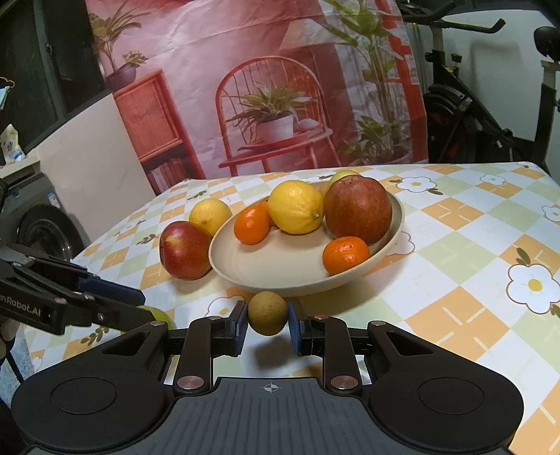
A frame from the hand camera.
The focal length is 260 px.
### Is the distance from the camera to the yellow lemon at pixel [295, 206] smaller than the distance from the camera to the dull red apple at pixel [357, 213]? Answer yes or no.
no

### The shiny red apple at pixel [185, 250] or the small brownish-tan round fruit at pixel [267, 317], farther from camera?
the shiny red apple

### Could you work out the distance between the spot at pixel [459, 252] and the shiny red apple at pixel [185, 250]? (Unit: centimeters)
approx. 25cm

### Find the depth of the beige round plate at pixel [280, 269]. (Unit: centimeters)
approx. 24cm

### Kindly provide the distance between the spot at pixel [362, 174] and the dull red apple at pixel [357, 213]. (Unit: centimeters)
approx. 22cm

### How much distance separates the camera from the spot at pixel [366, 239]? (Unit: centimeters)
approx. 21cm

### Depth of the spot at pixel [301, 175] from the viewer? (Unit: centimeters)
approx. 47cm

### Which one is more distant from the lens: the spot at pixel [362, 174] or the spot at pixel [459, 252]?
the spot at pixel [362, 174]

